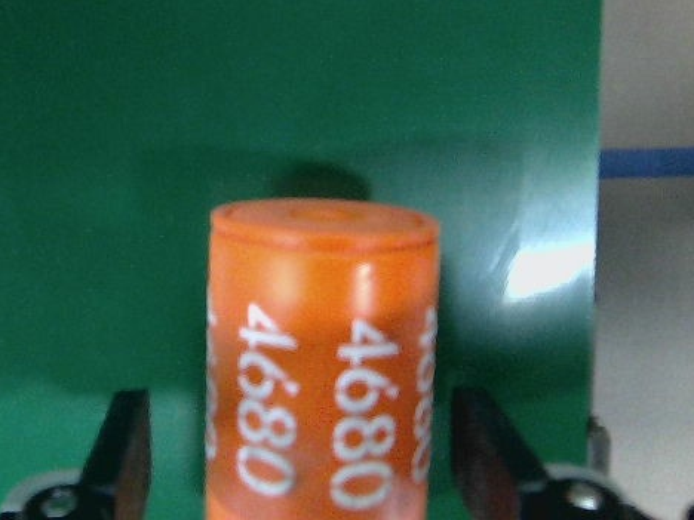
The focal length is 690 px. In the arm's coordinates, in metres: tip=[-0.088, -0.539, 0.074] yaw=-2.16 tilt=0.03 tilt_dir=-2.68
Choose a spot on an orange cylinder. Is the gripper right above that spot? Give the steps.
Orange cylinder: at (324, 359)
Going straight down, the gripper lands at: (306, 413)
Offset right in the picture ~ 0.000 m
Offset up in the picture ~ 0.027 m
Picture right, in the arm's axes = (cos(yaw), sin(yaw)) = (cos(-2.16), sin(-2.16)) = (-0.556, -0.831)
Picture up, in the arm's axes = (-sin(yaw), cos(yaw)) = (0.831, -0.556)
Move = offset right * picture right + offset up * picture up = 0.000 * (-0.556, -0.831) + 0.027 * (0.831, -0.556) = (0.022, -0.015) m
New position = tip + move = (-0.088, -0.539) + (0.022, -0.015) = (-0.066, -0.554) m
Distance to move = sqrt(0.022**2 + (-0.015)**2) = 0.027 m
Lined up (within 0.02 m)? 0.027 >= 0.02, so no
